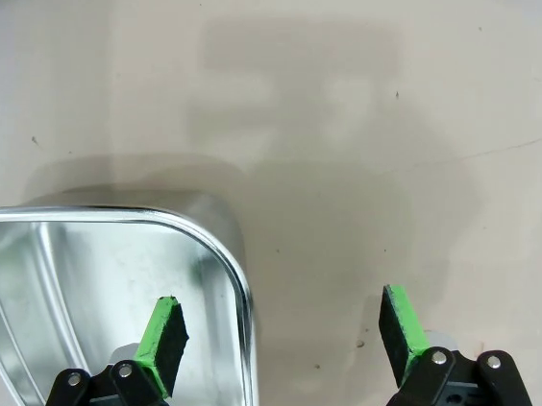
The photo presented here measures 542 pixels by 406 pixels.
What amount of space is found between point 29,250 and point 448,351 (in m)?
0.190

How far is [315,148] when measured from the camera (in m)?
0.137

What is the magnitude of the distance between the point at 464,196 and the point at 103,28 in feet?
0.572

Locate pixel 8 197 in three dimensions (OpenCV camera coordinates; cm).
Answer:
(-13.9, -0.5, 14.8)

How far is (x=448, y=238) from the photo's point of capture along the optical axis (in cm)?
14.7

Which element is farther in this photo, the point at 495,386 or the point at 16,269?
the point at 16,269

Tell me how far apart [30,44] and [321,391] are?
0.777ft

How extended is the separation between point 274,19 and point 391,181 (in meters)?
0.081

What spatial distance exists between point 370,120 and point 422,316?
3.99 inches

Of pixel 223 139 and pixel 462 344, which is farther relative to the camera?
pixel 462 344

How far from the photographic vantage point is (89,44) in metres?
0.126

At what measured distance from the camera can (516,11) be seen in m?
0.113

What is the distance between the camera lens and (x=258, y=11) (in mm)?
122

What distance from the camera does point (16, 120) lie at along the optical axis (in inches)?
5.35

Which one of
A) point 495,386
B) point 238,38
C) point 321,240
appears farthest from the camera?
point 321,240

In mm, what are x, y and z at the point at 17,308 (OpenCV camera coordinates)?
(-134, 54, 144)

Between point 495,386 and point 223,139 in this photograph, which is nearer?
point 495,386

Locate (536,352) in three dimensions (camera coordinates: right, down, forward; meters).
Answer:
(0.177, 0.098, 0.168)

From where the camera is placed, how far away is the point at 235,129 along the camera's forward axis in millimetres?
136

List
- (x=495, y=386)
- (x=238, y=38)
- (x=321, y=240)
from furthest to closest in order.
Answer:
(x=321, y=240) > (x=238, y=38) > (x=495, y=386)

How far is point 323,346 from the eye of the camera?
0.545 feet

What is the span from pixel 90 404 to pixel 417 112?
0.155m

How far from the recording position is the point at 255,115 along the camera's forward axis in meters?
0.134
